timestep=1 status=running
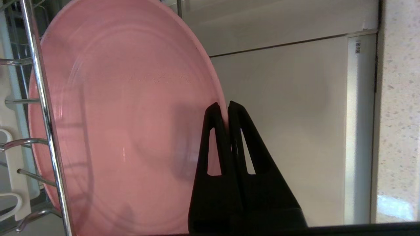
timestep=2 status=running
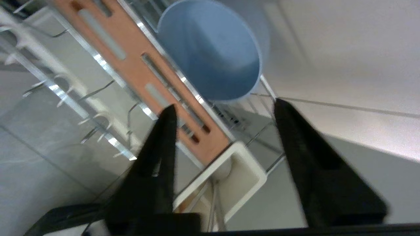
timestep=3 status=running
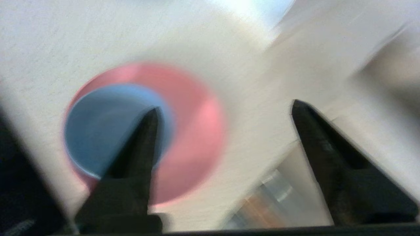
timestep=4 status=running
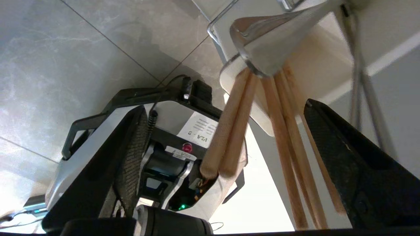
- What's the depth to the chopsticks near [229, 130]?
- 10.8 centimetres
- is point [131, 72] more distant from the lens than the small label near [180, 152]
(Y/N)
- Y
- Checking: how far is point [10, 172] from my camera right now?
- 98.0 centimetres
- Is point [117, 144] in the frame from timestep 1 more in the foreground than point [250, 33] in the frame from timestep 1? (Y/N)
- Y
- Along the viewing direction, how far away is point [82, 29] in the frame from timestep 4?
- 65.9 centimetres
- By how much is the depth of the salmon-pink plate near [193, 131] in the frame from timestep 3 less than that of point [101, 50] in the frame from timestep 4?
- 39.3 centimetres
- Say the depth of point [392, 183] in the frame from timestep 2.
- 21.1 centimetres
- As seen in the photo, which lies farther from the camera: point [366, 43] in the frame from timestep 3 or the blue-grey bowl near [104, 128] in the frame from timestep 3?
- point [366, 43] in the frame from timestep 3
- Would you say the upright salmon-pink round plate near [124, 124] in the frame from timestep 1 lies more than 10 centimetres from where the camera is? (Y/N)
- Y
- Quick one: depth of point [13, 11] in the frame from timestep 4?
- 62.0 centimetres
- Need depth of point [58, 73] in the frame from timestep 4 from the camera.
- 73.2 centimetres
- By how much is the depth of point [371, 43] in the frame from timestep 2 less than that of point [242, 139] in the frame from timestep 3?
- 7.1 centimetres
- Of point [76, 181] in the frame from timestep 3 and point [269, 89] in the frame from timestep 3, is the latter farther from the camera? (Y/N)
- Y
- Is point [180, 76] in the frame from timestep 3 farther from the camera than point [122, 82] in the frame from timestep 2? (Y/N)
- Y
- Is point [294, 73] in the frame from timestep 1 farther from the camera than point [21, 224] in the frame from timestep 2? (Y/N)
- N
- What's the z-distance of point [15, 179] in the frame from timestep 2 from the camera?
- 69.9 centimetres
